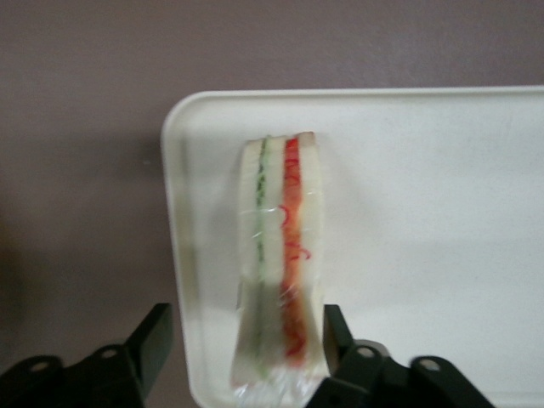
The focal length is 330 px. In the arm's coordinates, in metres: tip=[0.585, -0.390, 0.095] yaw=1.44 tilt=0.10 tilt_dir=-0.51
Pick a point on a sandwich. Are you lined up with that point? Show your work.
Sandwich: at (280, 263)
Going straight down, the gripper lands at: (250, 311)
Gap right in the image ≈ 0.016 m
Gap up in the image ≈ 0.023 m
Image right, in the arm's axes = (cos(yaw), sin(yaw)) = (cos(1.44), sin(1.44)) = (0.130, 0.991)
Image up, in the arm's axes = (-sin(yaw), cos(yaw)) = (-0.991, 0.130)
Move = gap right · image right + gap up · image up = 0.016 · (0.130, 0.991) + 0.023 · (-0.991, 0.130) = (-0.021, 0.019) m
Goal = tip + move = (0.585, -0.390) + (-0.021, 0.019) = (0.564, -0.371) m
Distance to move = √((-0.021)² + 0.019²) = 0.028 m
Lined up (within 0.02 m)? 0.028 ≥ 0.02, so no
